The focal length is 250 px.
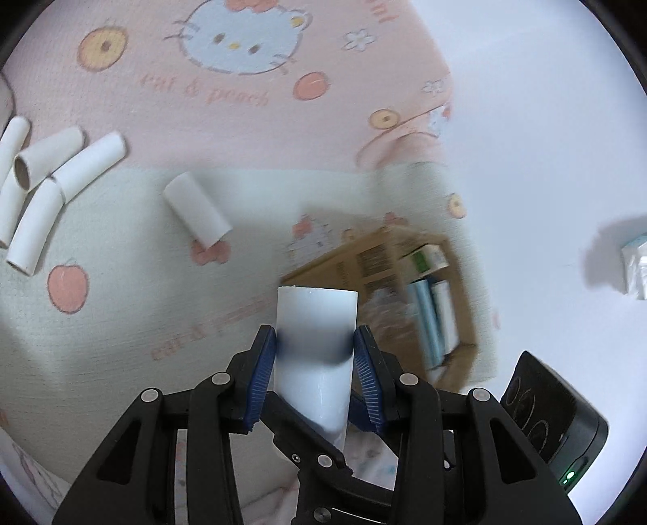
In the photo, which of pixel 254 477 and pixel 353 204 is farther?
pixel 353 204

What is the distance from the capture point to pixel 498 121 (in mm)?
428

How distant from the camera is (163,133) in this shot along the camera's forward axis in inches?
10.66

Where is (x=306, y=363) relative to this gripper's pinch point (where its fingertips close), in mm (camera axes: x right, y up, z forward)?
(-4, -11, -17)

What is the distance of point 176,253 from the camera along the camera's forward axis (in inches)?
10.73

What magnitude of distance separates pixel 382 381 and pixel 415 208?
0.503 meters

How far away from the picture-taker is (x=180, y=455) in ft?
0.616

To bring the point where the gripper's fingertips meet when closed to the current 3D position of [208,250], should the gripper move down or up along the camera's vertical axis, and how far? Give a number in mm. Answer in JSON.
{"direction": "up", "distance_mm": 59}

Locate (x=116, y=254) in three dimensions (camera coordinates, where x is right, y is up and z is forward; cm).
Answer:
(-22.7, 1.6, 21.3)

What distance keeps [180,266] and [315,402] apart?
24.0 centimetres

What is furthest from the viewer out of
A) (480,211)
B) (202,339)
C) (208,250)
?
(480,211)

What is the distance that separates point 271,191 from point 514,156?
1.976ft

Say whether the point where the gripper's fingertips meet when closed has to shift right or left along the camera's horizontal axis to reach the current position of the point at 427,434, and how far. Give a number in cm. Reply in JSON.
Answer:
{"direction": "right", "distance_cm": 3.1}

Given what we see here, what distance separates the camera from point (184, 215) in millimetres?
265

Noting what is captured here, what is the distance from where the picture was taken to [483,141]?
47.0 centimetres

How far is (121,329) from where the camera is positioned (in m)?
0.198

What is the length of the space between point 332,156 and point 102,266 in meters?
0.506

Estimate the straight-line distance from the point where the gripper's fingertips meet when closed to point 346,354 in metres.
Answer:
0.022

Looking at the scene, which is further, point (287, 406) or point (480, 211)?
point (480, 211)

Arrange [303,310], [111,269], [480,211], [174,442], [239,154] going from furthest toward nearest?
1. [480,211]
2. [239,154]
3. [111,269]
4. [303,310]
5. [174,442]

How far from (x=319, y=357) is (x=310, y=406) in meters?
0.028

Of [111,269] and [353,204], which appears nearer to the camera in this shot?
[111,269]

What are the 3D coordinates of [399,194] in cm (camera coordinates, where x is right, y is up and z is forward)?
(19.3, 17.0, 52.8)

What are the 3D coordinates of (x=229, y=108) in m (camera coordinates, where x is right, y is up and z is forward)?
(-0.138, 0.257, 0.318)

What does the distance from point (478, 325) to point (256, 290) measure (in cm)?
44.3

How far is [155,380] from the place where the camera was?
0.208 meters

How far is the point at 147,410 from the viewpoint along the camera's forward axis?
56 millimetres
